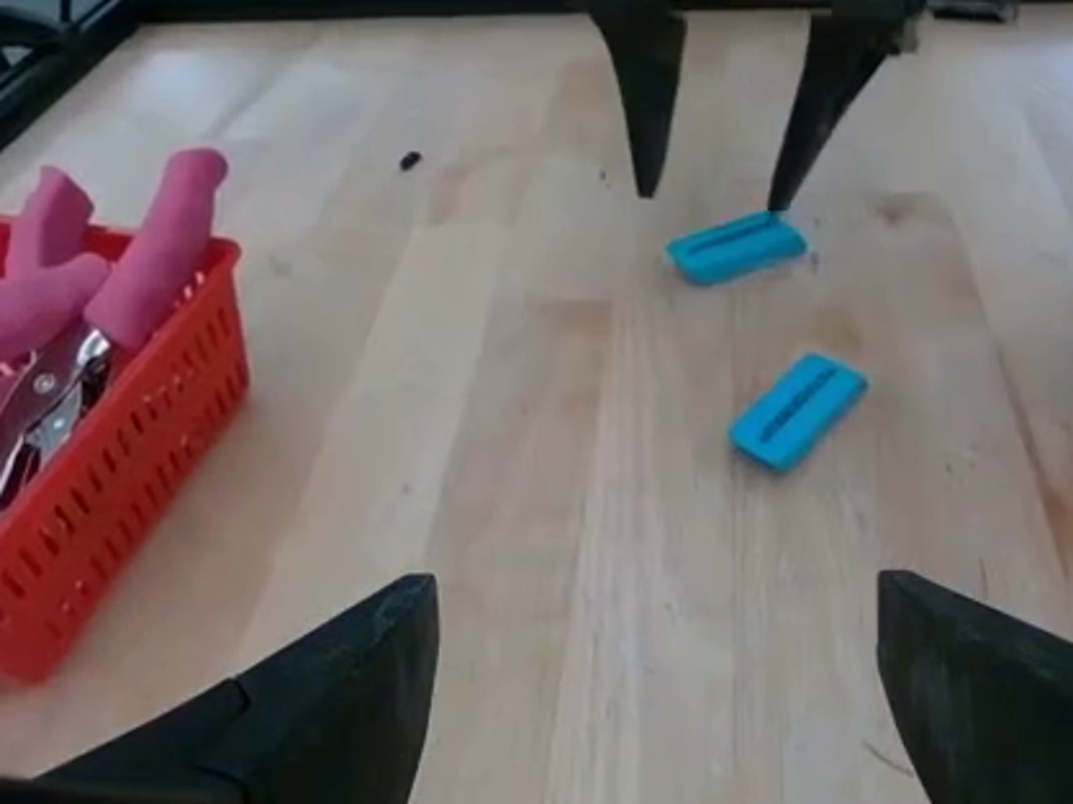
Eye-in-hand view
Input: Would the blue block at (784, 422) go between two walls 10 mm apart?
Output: nope
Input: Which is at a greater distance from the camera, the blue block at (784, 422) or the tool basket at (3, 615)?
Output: the blue block
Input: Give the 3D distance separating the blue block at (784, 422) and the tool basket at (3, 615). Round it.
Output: 23 cm
